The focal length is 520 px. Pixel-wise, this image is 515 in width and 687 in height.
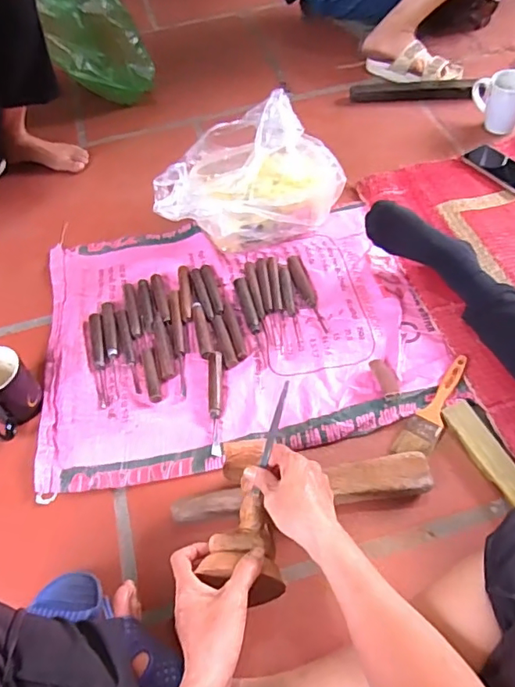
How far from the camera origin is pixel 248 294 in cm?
89.6

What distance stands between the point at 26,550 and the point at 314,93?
113.5 centimetres

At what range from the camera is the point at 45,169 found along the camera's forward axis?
117.4 centimetres

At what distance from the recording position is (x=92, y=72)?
4.007 feet

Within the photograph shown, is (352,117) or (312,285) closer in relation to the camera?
(312,285)

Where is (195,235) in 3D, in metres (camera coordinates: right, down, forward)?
(-0.115, -0.201, 0.980)

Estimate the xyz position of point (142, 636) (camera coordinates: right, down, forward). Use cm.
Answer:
(-12.3, 31.3, 55.8)

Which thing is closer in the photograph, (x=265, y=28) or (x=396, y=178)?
(x=396, y=178)

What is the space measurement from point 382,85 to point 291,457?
3.368 feet

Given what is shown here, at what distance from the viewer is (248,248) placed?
0.967 metres

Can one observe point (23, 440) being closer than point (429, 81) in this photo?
Yes

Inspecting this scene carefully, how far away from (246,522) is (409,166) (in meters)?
0.794

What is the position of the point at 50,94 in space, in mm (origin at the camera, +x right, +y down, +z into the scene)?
(-417, -501, 1055)

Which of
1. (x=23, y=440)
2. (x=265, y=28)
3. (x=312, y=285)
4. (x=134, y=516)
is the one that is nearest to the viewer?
(x=134, y=516)

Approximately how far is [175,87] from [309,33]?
1.287 feet

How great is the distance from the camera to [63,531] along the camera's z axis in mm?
694

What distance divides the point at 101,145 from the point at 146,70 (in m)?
0.215

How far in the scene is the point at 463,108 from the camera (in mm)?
1178

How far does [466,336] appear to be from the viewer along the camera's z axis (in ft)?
2.687

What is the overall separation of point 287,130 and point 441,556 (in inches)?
28.79

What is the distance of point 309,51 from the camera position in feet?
4.443

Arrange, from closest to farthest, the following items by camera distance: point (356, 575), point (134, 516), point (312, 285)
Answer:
point (356, 575)
point (134, 516)
point (312, 285)

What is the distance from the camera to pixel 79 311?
2.961 feet
